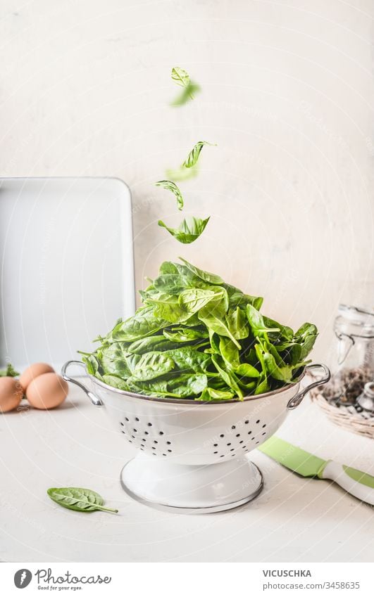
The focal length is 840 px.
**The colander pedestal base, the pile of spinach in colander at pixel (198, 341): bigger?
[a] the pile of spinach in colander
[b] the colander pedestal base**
[a]

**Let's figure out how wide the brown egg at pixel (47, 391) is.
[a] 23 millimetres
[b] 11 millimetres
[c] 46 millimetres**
[c]

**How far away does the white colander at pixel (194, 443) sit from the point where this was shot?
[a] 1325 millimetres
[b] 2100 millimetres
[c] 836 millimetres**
[c]

